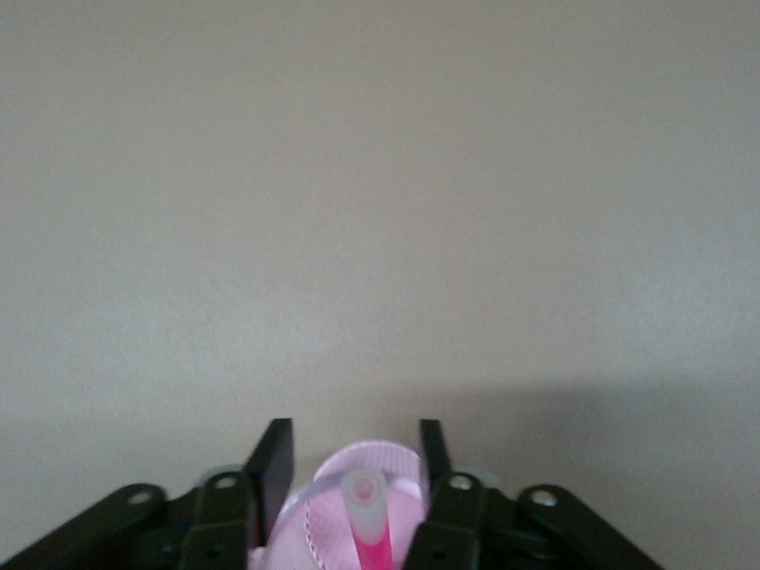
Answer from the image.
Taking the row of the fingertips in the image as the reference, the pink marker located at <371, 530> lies below it.
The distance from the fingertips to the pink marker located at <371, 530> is 0.023 metres.
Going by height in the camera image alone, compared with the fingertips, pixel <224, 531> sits lower.
